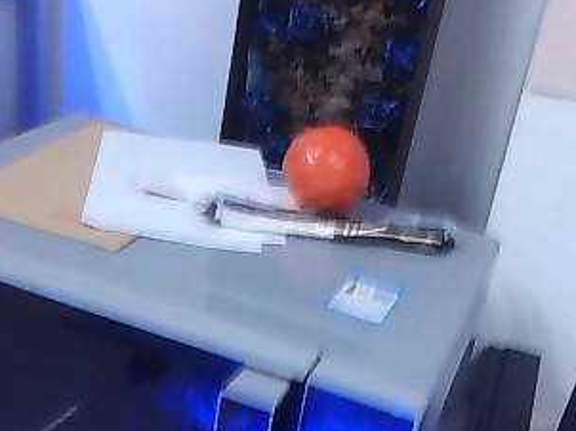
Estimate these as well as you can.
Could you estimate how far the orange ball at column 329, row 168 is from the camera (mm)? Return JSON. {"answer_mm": 751}
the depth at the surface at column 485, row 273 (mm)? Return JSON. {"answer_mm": 732}
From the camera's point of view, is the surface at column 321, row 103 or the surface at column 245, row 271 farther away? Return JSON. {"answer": "surface at column 321, row 103"}
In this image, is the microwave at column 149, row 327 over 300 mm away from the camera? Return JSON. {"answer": true}
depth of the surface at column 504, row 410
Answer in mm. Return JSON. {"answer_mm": 832}
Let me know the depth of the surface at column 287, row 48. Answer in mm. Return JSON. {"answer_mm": 1012}
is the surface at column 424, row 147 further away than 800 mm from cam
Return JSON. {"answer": true}
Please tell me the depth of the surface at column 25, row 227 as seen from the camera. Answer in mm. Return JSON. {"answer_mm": 681}
